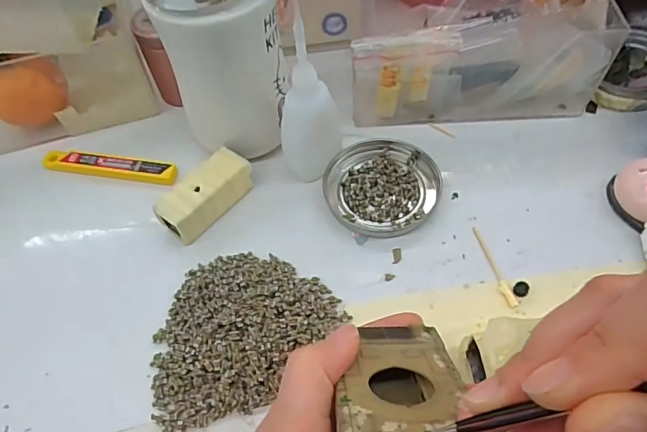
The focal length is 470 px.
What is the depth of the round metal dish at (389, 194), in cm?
33.3
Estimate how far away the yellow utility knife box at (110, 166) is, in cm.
35.1
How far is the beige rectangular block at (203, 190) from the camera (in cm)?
32.1
